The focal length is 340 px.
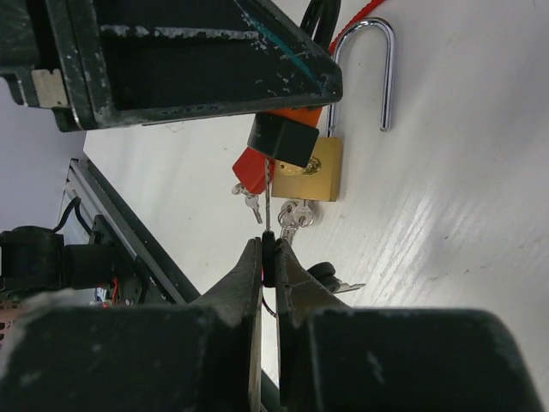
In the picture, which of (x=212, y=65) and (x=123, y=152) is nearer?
(x=212, y=65)

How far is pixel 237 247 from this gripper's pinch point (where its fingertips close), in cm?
16.9

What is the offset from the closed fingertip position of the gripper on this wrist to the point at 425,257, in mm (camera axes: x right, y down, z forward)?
(91, 13, 47)

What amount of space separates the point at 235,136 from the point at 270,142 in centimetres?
20.3

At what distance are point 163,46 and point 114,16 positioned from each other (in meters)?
0.014

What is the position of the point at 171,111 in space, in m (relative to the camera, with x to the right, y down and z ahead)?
(-0.030, -0.028, 0.098)

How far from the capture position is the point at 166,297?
394 millimetres

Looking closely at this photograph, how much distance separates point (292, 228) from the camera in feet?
0.860

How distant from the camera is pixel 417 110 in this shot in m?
0.204

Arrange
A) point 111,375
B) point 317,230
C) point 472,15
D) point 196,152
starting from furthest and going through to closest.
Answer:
point 196,152 > point 317,230 > point 472,15 > point 111,375

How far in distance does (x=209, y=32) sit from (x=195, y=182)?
277mm

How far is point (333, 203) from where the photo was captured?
0.797 feet

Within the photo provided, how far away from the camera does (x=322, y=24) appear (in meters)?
0.124

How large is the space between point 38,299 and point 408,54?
0.457 meters

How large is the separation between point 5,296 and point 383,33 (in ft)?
1.514

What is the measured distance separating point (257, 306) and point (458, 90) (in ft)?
0.589

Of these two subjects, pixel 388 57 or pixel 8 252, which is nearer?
pixel 388 57

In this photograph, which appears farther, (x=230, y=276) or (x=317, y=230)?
(x=317, y=230)

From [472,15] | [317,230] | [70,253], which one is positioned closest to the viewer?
[472,15]

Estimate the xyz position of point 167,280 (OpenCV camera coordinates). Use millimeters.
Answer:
(-129, 89, 405)

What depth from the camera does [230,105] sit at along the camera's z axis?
4.21 inches

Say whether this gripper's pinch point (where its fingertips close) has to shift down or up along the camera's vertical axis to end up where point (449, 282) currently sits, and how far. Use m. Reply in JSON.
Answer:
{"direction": "down", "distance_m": 0.026}

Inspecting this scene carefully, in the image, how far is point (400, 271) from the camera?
0.207 metres

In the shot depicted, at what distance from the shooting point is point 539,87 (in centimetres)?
16.4

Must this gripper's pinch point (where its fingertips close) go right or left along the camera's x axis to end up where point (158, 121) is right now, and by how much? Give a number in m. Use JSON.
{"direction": "left", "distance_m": 0.032}

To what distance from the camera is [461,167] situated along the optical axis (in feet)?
0.609

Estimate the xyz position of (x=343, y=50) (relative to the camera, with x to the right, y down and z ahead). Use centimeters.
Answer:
(5.1, -11.4, 24.3)
